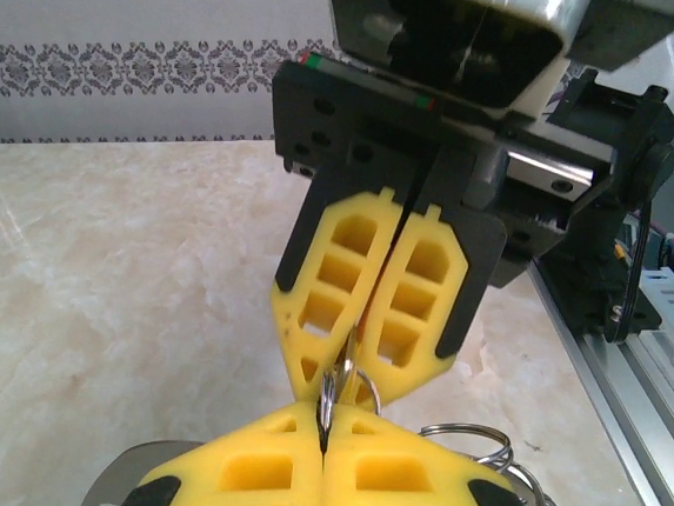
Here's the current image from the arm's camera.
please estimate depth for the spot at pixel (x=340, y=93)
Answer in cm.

approximately 12.8 cm

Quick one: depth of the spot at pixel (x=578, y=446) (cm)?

approximately 28.7 cm

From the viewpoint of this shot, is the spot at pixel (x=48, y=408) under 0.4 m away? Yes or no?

yes

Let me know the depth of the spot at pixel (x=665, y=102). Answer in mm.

approximately 314 mm

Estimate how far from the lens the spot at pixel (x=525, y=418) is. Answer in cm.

approximately 30.3 cm

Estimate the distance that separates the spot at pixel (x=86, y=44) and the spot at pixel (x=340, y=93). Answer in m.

approximately 0.635 m

